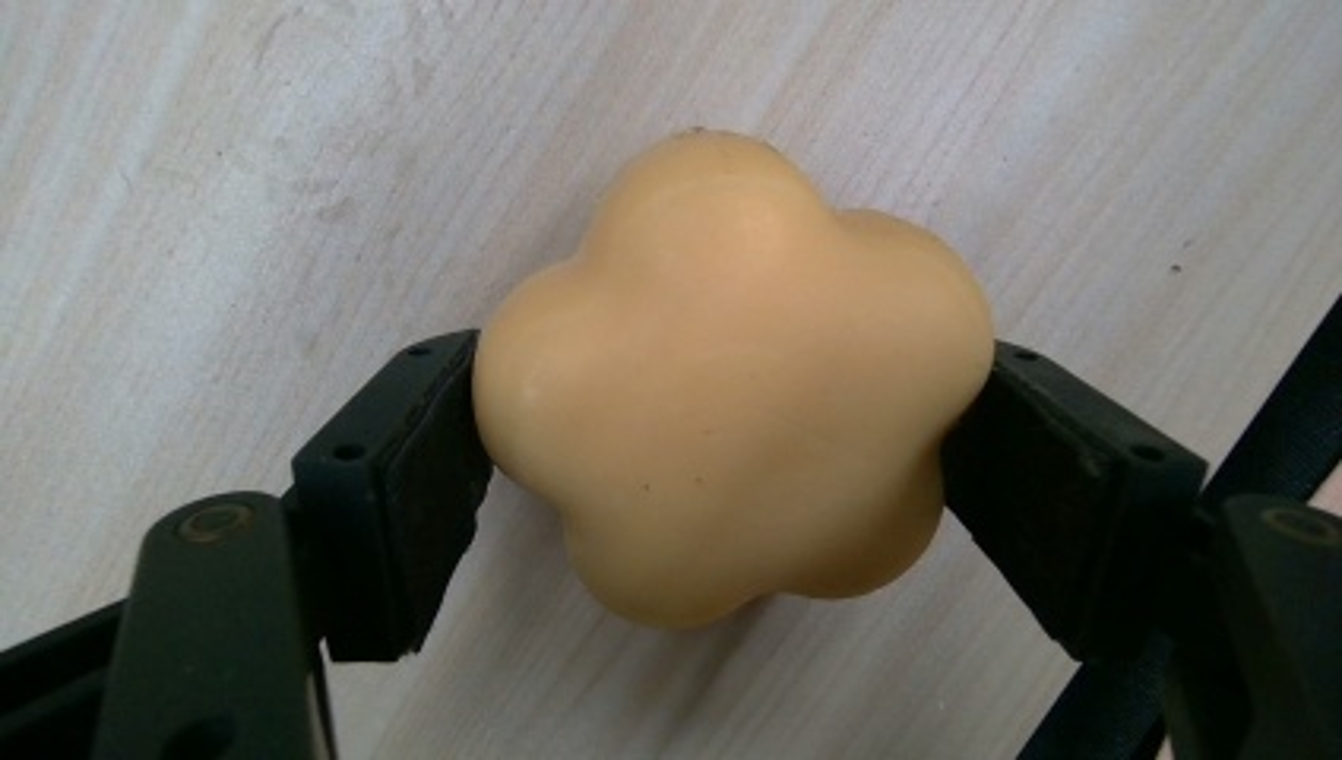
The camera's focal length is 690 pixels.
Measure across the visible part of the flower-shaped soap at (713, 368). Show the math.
Physical size ≈ 5.5 cm
Edge pixels: (579, 247), (918, 553)
Size in pixels = √((918 − 579)² + (553 − 247)²) = 457 px
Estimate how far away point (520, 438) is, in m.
0.077
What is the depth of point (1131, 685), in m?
0.132
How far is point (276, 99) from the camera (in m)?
0.109
